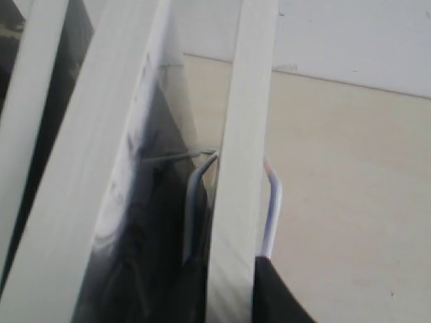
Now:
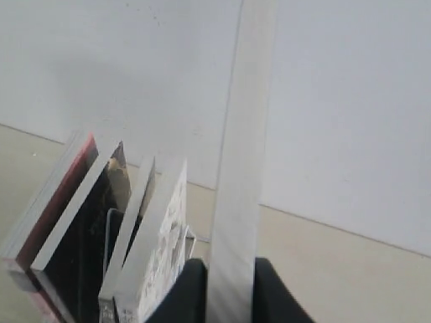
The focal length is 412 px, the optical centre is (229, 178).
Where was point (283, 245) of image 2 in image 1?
[372, 146]
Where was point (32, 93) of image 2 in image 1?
out of view
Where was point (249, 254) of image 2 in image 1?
moved
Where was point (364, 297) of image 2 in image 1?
out of view
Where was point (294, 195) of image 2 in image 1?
[393, 53]
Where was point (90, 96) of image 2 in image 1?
out of view
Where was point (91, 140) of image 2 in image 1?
out of view
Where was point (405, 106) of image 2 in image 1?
out of view
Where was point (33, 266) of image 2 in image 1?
out of view
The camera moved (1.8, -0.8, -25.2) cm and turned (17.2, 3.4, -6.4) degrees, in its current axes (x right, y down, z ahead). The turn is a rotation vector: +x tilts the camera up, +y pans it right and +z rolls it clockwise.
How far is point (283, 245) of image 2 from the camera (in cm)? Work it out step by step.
Same point in image 1: (372, 146)
Lens distortion: small
Corrected for the turn = (372, 146) rotated by (-17.2, -3.4, 6.4) degrees = (344, 286)
Parallax in x = 344 - 283 = 61 px
Pixels from centre = 344 - 229 = 115 px
Depth = (focal length * move right - pixels from centre * move ahead) / parallax = (412 * 1.8 - 115 * (-25.2)) / 61 = (741.6 - (-2898)) / 61 = 3639.6 / 61 = 59.7 cm
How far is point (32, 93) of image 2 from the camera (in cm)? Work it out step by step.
Same point in image 1: out of view, so can't triangulate
Estimated depth ≈ 58.6 cm
